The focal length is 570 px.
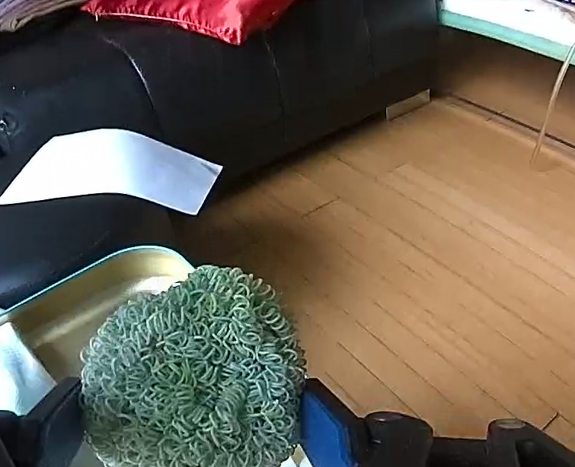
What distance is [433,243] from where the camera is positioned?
3.037 feet

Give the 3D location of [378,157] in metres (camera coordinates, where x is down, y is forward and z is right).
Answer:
(-0.157, 1.161, 0.190)

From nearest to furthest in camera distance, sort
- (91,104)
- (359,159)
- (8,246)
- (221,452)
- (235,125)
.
1. (221,452)
2. (8,246)
3. (91,104)
4. (235,125)
5. (359,159)

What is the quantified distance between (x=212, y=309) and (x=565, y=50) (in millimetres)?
1066

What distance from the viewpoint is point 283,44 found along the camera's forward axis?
38.55 inches

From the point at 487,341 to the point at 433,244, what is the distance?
0.222 m

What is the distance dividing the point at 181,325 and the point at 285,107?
0.956 metres

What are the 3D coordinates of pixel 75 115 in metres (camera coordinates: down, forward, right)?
(-0.186, 0.823, -0.322)

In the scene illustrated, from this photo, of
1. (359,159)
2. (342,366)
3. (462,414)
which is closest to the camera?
(462,414)

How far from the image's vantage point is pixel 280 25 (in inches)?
38.08

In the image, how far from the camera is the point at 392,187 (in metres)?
1.064

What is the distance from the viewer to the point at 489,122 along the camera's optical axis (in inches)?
48.40

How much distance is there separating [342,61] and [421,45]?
0.815 ft

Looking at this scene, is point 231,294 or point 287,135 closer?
point 231,294

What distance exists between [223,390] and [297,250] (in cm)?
83.5

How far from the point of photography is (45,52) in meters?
0.927

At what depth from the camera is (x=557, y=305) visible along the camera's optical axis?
78.2 cm

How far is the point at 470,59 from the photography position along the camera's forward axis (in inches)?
59.34

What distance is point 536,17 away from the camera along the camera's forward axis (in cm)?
98.9

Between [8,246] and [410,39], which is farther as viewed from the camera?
[410,39]

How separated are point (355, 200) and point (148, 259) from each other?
2.417 feet

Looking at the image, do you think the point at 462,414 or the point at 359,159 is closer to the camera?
the point at 462,414

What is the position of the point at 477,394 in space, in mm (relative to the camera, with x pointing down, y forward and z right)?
(200, 681, 249)
